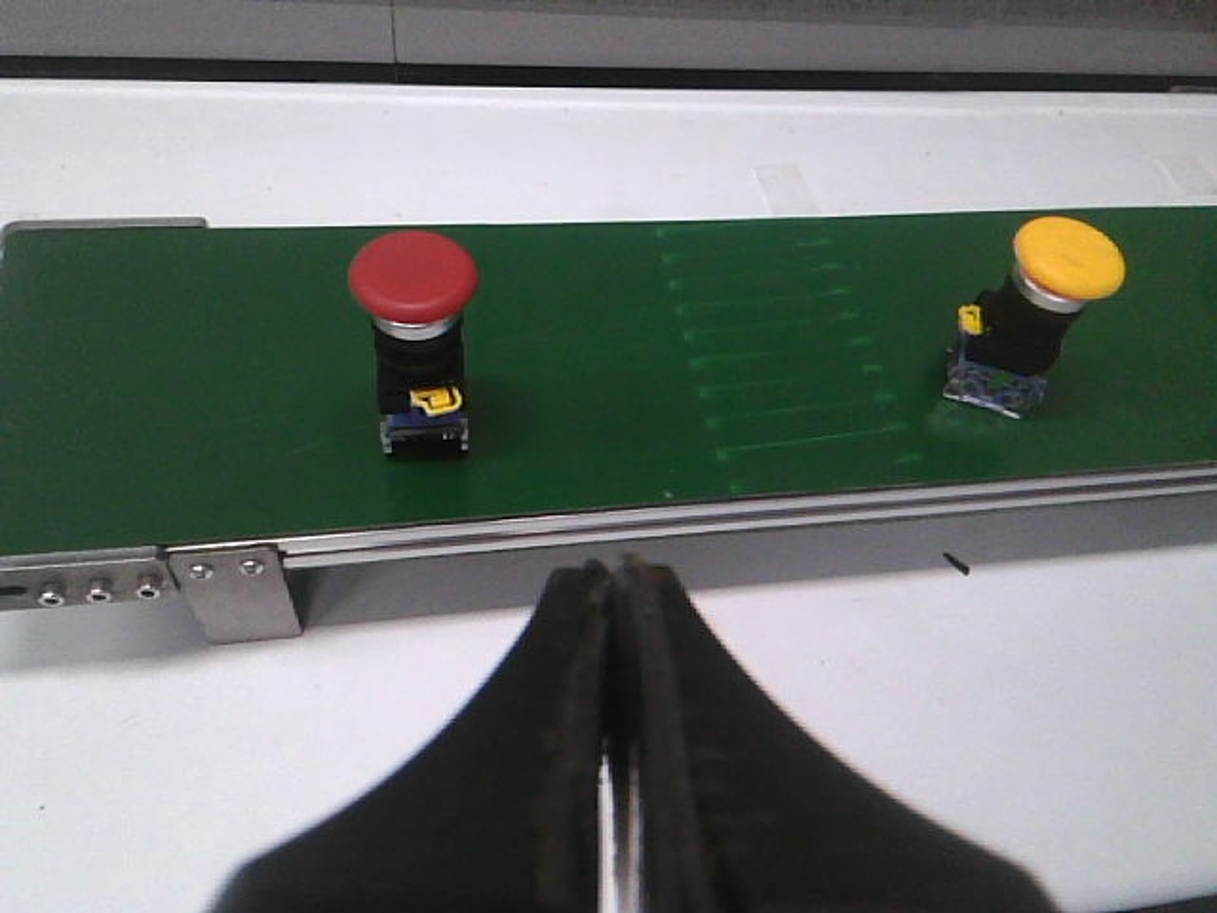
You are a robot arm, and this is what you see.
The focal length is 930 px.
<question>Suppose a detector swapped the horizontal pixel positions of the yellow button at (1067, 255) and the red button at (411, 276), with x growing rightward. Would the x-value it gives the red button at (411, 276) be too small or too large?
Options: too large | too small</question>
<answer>too large</answer>
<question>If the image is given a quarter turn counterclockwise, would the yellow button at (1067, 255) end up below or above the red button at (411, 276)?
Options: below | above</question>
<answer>above</answer>
